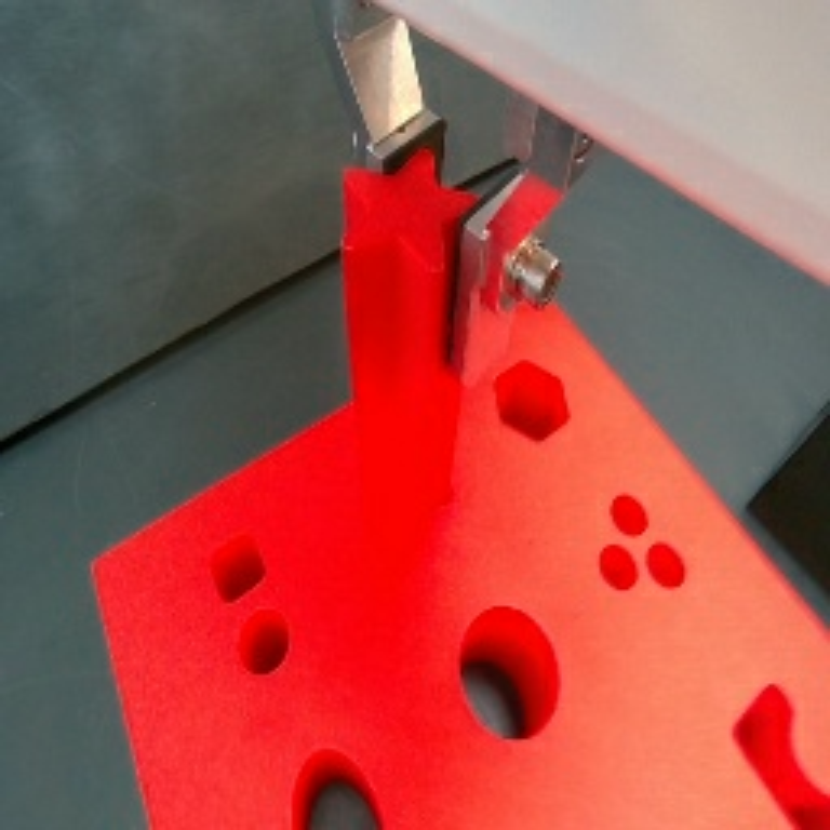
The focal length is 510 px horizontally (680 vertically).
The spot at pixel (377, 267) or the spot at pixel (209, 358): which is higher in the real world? spot at pixel (377, 267)
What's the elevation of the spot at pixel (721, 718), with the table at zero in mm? 50
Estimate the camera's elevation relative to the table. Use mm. 231
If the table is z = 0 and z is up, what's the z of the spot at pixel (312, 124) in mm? 53
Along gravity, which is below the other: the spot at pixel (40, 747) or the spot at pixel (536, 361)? spot at pixel (40, 747)
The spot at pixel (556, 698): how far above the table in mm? 48
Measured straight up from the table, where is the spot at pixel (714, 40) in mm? 204
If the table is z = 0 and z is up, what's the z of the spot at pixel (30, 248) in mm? 52
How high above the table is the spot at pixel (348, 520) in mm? 48
